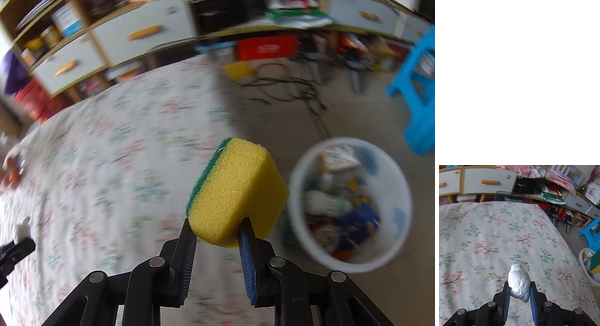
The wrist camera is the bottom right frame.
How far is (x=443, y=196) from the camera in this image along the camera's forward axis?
24.25 inches

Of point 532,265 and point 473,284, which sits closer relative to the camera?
point 473,284

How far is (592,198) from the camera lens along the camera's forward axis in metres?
1.040

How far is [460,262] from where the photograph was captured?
0.200m

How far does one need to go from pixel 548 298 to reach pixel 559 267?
104 mm

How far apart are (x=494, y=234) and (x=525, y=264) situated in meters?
0.120

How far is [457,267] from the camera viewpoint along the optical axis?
18.9cm

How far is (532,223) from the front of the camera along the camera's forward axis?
362mm

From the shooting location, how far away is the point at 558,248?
12.71 inches

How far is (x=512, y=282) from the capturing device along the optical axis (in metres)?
0.112

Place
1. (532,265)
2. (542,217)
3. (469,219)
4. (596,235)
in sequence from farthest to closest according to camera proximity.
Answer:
1. (596,235)
2. (542,217)
3. (469,219)
4. (532,265)

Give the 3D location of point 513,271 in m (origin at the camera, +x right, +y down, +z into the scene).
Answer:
(-0.008, 0.033, 0.123)

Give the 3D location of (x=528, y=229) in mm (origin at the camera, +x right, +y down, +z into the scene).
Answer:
(28, -53, 334)

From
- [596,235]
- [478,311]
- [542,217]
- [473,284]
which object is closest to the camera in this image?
[478,311]

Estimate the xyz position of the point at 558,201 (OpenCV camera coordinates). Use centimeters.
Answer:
(39.1, -45.7, 91.6)

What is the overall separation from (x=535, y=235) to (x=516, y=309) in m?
0.230

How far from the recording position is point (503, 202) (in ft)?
1.301

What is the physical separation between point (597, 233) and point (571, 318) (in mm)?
1483

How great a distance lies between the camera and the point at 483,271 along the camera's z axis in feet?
0.675

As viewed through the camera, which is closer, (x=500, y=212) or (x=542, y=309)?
(x=542, y=309)

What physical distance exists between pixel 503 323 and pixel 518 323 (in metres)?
0.134

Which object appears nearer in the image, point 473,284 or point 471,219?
point 473,284

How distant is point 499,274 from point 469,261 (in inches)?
2.95
